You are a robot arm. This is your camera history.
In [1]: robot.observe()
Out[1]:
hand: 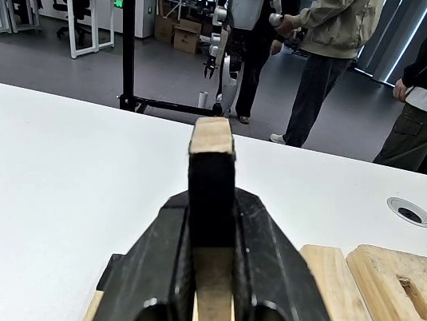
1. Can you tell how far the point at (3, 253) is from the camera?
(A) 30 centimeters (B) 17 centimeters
(B) 17 centimeters
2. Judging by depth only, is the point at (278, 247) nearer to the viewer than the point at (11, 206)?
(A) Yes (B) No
(A) Yes
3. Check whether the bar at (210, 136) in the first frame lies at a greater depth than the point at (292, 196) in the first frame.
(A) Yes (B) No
(B) No
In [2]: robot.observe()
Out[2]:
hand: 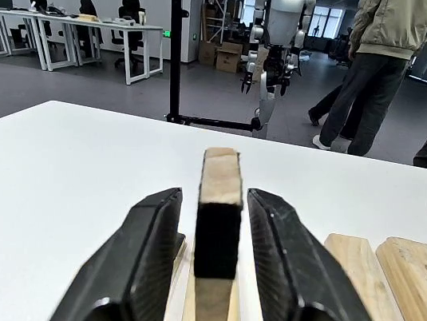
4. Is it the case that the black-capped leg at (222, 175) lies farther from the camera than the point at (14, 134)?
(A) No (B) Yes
(A) No
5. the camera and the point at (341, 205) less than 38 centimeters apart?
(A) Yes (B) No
(A) Yes
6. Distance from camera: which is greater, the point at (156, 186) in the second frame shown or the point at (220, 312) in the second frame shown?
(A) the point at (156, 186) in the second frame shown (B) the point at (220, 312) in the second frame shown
(A) the point at (156, 186) in the second frame shown
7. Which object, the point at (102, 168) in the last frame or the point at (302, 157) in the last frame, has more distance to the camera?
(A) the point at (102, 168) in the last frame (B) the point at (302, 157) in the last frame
(B) the point at (302, 157) in the last frame
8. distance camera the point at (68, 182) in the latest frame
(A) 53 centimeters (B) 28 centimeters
(B) 28 centimeters
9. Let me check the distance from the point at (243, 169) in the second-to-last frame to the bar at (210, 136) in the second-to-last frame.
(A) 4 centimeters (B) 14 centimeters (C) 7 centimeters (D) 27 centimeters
(D) 27 centimeters
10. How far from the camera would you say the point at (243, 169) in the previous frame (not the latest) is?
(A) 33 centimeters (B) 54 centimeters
(A) 33 centimeters
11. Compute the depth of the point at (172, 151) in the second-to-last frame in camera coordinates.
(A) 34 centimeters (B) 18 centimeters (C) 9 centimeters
(A) 34 centimeters
